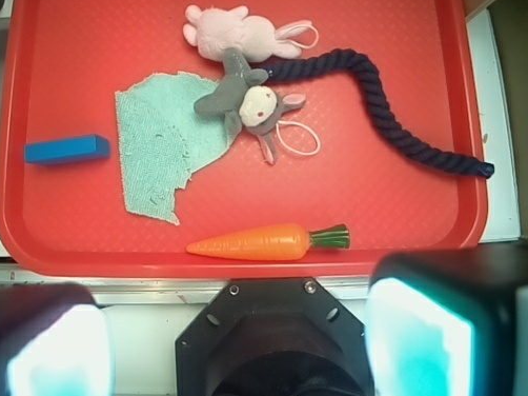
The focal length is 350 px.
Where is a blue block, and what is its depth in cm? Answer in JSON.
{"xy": [67, 150], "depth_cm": 26.2}
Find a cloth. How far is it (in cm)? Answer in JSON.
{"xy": [159, 143], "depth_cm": 28.6}
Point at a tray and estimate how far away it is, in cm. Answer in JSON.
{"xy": [417, 222], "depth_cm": 28.5}
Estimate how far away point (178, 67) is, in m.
0.296
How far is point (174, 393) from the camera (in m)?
0.274
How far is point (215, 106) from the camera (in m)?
0.272
